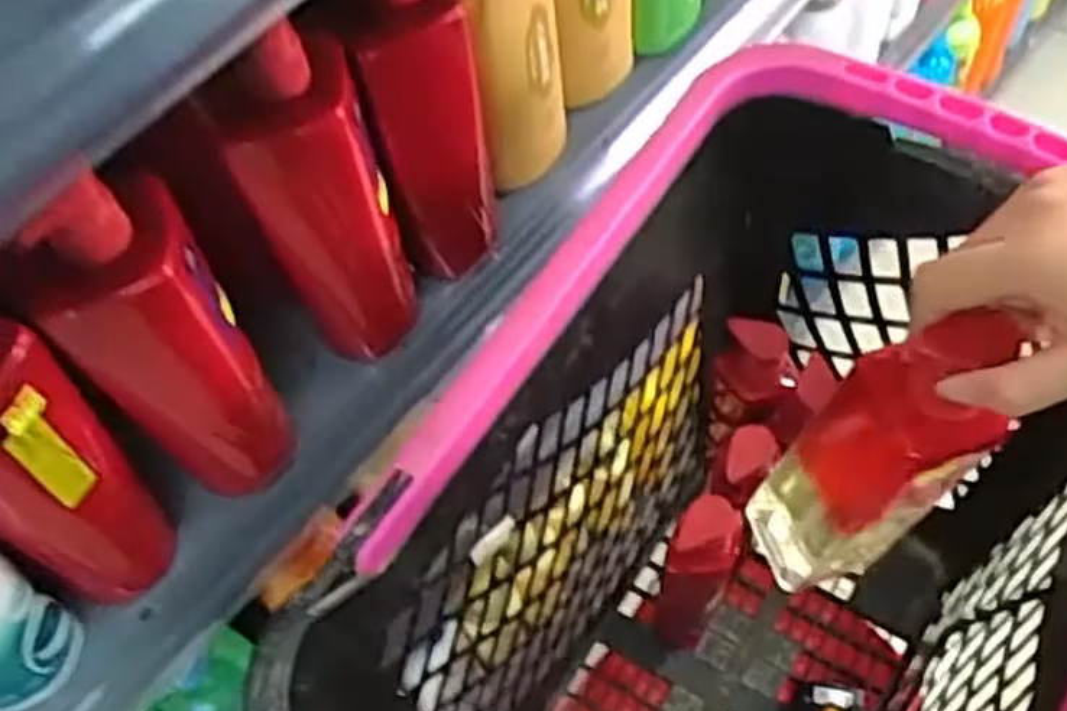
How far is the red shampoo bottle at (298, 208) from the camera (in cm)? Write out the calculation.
Endpoints: (257, 38), (381, 357)
True size ~ 19.9 cm
Size in the image = sqrt((381 - 257)**2 + (357 - 38)**2) = 342 px
Focal length ~ 1050 px
Distance from the camera = focal length * true size / size in the image = 1050 * 19.9 / 342 = 61.1 cm
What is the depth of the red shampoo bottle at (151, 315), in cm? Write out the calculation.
Endpoints: (40, 213), (290, 460)
True size ~ 18.9 cm
Size in the image = sqrt((290 - 40)**2 + (460 - 213)**2) = 351 px
Distance from the camera = focal length * true size / size in the image = 1050 * 18.9 / 351 = 56.5 cm
